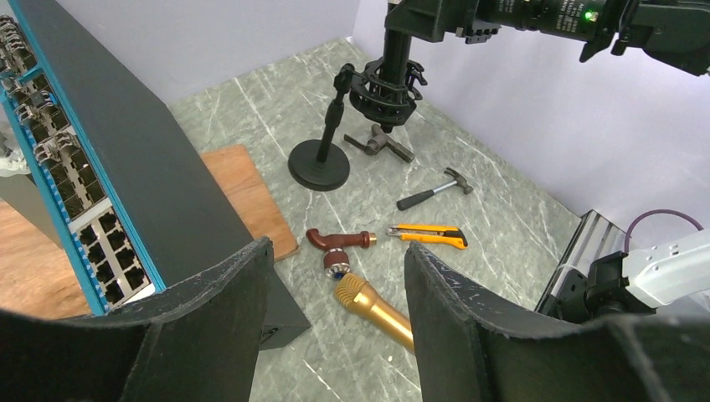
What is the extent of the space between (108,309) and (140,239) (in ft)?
0.136

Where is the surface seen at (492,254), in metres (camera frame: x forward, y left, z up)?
(0.639, -0.246, -0.090)

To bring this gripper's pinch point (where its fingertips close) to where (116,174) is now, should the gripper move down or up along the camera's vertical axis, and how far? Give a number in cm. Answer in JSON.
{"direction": "up", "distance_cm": 3.6}

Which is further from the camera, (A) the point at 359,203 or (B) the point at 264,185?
(A) the point at 359,203

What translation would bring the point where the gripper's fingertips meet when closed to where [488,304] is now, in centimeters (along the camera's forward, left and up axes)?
(-6.7, -3.7, -0.6)

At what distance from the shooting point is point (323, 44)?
871mm

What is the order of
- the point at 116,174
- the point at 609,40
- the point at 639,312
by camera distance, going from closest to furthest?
1. the point at 116,174
2. the point at 609,40
3. the point at 639,312

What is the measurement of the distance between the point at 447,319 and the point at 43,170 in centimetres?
27.6

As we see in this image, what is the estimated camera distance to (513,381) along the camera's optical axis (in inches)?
2.18

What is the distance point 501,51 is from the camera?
719 mm

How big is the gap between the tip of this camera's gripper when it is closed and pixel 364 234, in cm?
41.9

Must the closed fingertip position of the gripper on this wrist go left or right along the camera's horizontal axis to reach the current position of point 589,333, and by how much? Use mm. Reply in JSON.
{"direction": "right", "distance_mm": 32}

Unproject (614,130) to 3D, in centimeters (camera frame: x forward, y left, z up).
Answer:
(66.1, -48.1, 13.5)

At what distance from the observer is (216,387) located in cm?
8.7

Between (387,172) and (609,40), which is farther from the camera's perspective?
(387,172)

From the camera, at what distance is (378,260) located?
22.58 inches

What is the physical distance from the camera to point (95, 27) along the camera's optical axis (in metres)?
0.479

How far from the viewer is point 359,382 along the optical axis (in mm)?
465

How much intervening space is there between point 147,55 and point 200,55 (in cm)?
9.6

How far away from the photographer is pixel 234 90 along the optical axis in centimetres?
70.6

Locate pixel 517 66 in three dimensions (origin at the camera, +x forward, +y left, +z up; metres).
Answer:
(0.712, -0.325, 0.271)

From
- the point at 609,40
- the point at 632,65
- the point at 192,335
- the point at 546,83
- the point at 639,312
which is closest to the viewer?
the point at 192,335

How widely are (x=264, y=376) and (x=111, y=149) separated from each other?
1.045 ft

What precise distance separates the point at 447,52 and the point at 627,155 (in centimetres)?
41.0

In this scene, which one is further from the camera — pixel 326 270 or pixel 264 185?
pixel 264 185

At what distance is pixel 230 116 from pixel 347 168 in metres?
0.237

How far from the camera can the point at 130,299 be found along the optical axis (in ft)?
0.655
